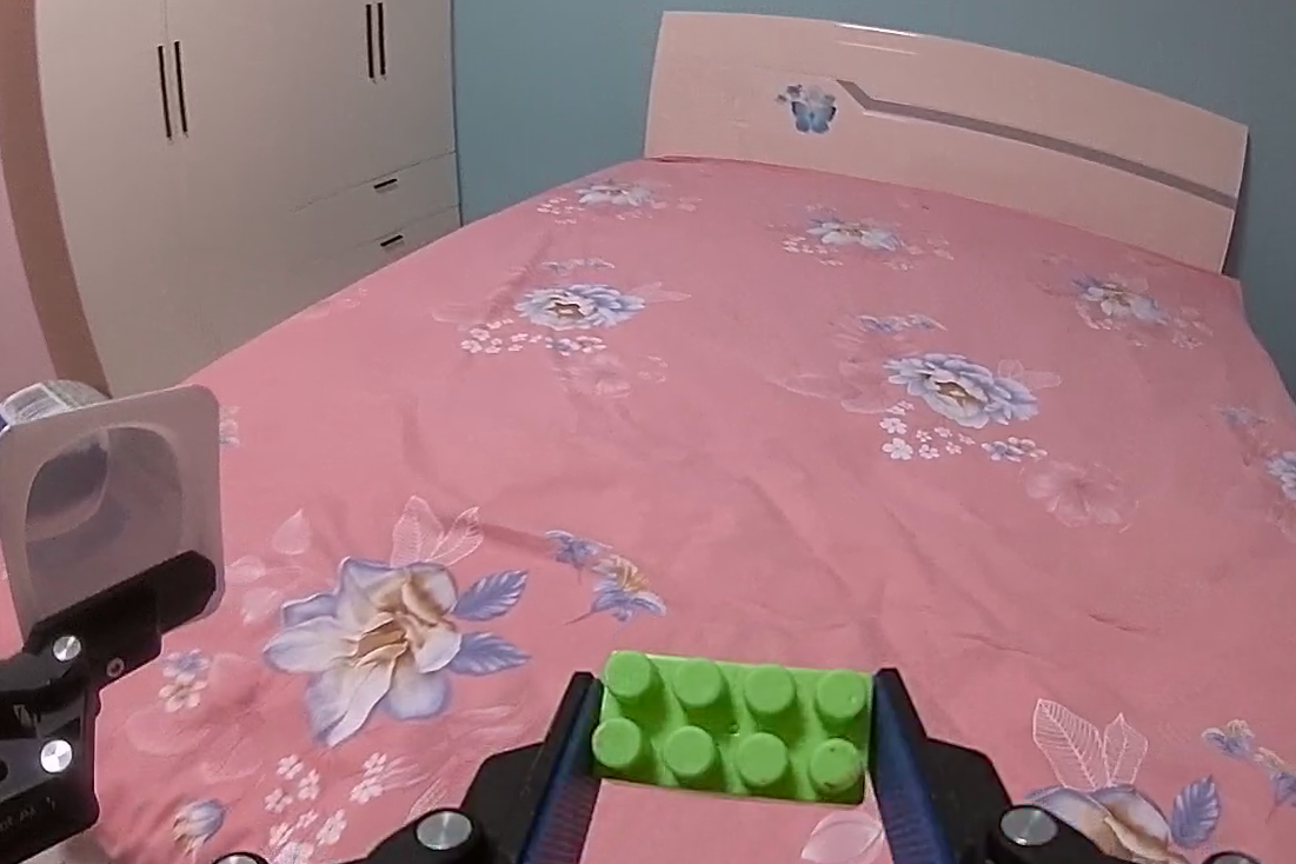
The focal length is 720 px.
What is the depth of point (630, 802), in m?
0.465
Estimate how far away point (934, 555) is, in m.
0.683
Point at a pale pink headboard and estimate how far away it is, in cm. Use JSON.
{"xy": [998, 126], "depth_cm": 168.3}
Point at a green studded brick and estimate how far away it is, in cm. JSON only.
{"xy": [684, 722], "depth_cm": 10.6}
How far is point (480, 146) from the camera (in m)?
2.351
